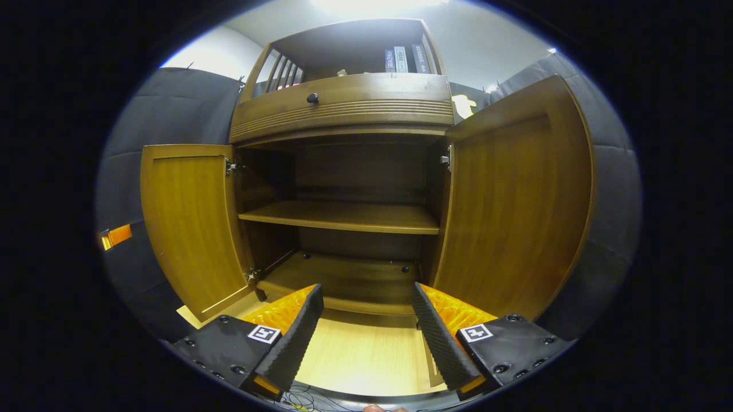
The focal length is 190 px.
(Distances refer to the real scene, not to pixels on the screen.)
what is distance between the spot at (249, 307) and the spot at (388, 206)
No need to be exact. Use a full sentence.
The straight-line distance between the spot at (249, 307) and the spot at (388, 206) is 0.65 m.
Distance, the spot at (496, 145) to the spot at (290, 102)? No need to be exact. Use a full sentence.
The spot at (496, 145) and the spot at (290, 102) sit about 0.42 m from each other.
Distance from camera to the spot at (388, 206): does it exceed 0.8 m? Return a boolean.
false
